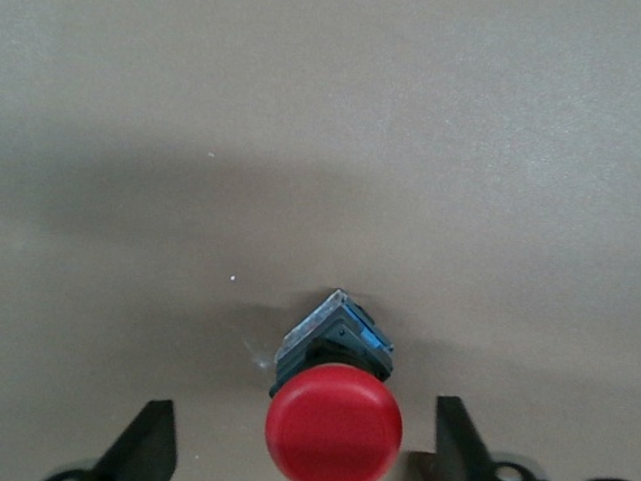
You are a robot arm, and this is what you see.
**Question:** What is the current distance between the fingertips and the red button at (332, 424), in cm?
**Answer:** I estimate 2.9 cm.

